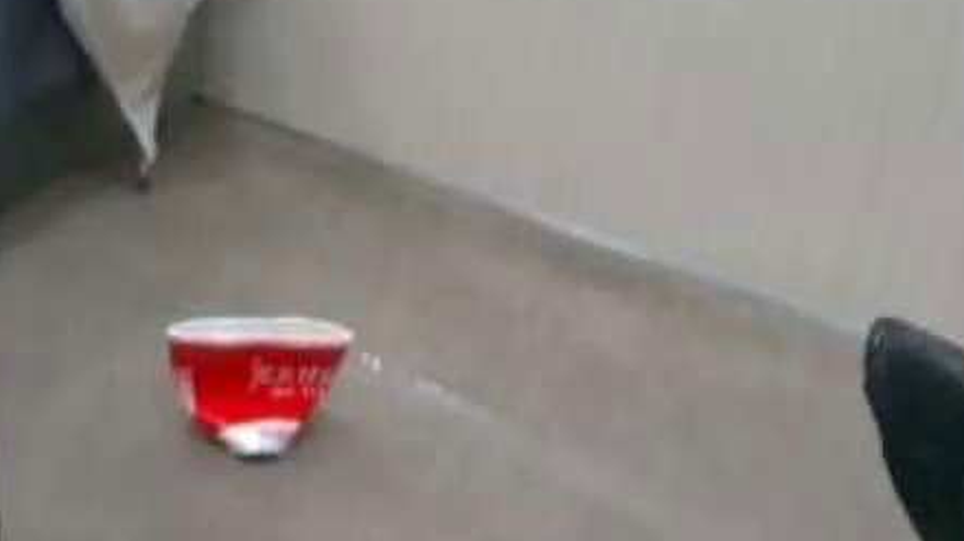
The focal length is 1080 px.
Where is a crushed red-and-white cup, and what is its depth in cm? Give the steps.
Location: (255, 377)
Endpoints: (178, 387), (327, 387)
Apparent size = 327 - 178 = 149 px
Real size ≈ 12.9 cm
Distance = focal length × real size / apparent size = 1080 × 12.9 / 149 = 93.5 cm
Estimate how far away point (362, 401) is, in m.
1.012
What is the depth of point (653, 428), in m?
1.052
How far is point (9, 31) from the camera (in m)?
1.085
